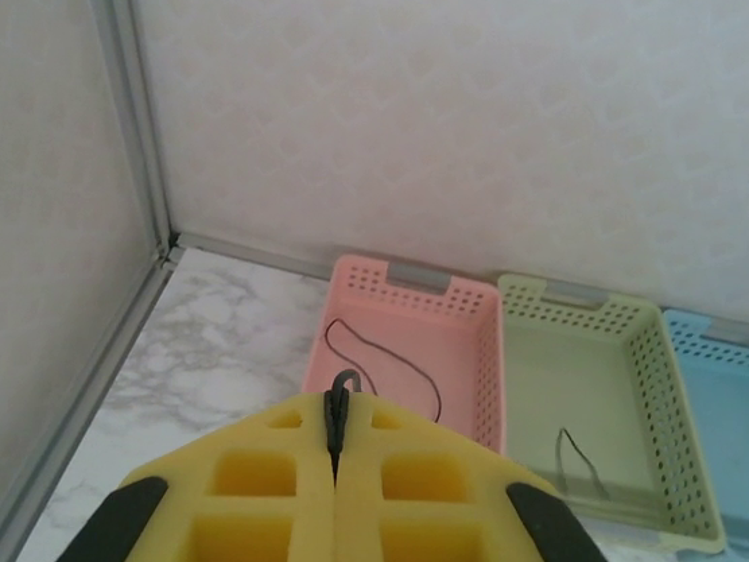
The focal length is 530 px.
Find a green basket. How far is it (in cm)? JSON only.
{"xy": [590, 357], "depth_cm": 69.7}
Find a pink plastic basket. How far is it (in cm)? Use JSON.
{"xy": [437, 320], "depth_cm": 70.3}
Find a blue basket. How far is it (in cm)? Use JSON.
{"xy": [725, 373], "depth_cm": 70.5}
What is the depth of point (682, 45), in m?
0.436
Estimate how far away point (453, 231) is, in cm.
66.5
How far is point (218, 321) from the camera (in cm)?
68.7
